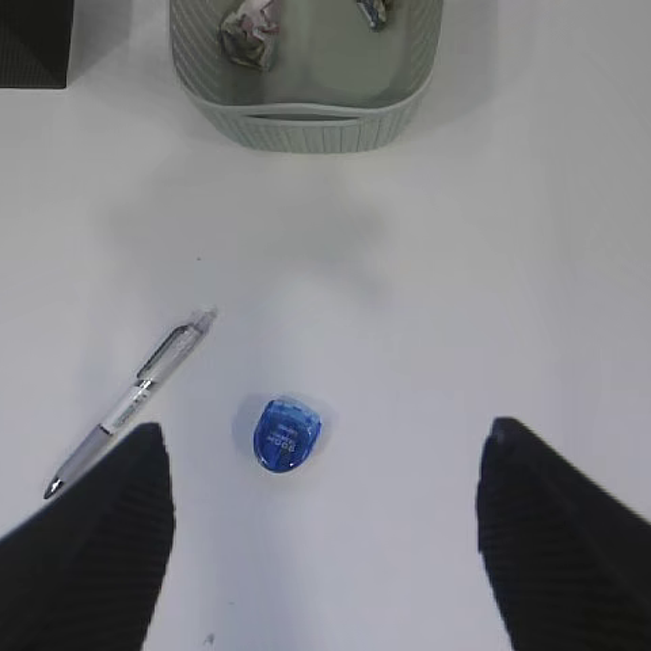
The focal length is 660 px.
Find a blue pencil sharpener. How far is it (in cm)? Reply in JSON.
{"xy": [289, 426], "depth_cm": 40.1}
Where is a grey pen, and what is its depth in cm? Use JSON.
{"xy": [181, 342], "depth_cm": 42.3}
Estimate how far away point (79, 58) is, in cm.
47.0
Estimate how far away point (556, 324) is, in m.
0.42
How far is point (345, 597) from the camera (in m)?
0.40
